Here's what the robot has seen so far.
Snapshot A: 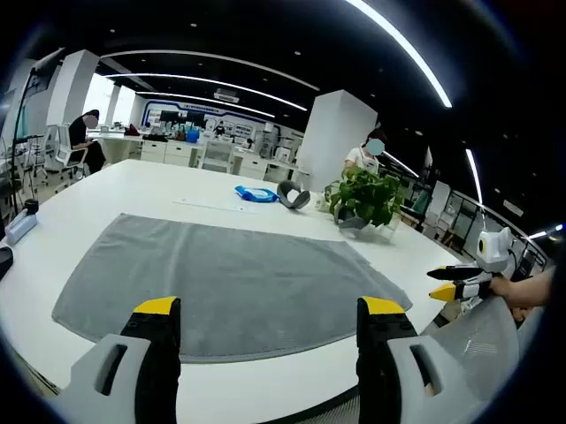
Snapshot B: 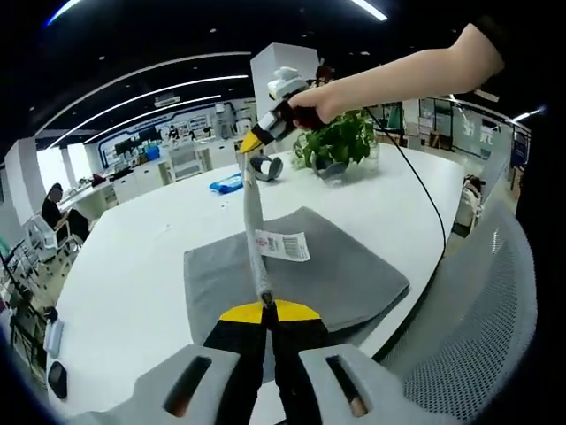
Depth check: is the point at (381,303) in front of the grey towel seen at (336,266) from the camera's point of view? Yes.
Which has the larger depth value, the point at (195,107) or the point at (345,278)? The point at (195,107).
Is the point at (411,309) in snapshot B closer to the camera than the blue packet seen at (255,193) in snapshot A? Yes.
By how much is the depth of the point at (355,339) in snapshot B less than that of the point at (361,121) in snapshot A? 3.047m.
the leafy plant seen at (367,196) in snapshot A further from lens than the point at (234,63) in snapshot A No.
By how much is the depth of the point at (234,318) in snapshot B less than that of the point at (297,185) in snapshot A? 0.790m.
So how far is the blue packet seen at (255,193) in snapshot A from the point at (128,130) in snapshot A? 3.622m.
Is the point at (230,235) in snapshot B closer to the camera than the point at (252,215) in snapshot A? Yes.
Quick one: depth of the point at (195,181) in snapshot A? 0.807m.
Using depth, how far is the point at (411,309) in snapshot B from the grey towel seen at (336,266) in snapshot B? 0.167m.
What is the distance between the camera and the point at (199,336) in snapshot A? 0.183m.
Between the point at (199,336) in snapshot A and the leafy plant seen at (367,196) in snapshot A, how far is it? 0.764m.
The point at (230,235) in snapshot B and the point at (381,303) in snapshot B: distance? 0.375m.
